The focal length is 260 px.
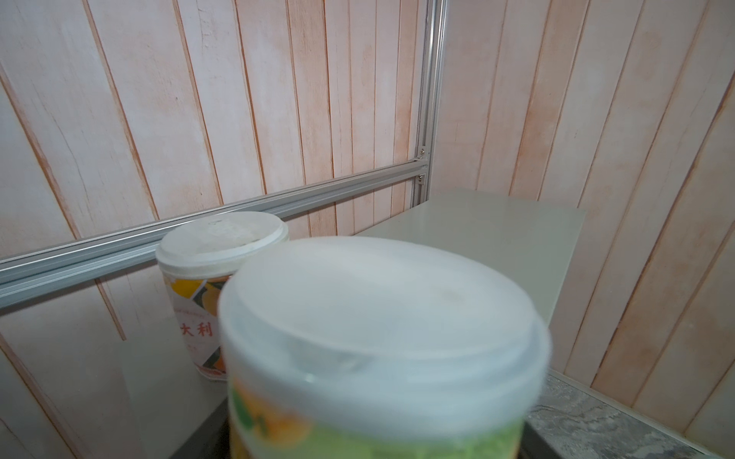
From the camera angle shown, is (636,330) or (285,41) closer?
(285,41)

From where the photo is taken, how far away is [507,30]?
496 millimetres

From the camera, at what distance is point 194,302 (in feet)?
0.409

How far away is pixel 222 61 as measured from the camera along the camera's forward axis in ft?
1.041

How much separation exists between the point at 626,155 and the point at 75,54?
2.443 feet

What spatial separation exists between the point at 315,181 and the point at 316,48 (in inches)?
7.57

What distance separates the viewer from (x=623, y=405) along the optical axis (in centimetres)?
54.5

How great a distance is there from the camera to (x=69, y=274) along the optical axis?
0.771 ft

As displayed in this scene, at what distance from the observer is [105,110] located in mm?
254

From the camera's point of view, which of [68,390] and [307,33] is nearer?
[68,390]

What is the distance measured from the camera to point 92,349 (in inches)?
11.25

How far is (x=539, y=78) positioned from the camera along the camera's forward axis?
487 millimetres

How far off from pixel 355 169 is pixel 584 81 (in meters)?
0.428

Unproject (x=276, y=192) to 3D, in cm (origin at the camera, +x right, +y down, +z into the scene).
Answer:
(-13.1, -6.5, 40.4)

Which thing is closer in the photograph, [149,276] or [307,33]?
[149,276]

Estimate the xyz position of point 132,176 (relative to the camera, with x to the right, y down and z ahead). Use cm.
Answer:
(-24.7, -6.1, 27.9)

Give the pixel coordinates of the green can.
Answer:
(378, 337)

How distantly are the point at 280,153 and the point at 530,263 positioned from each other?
35.8cm
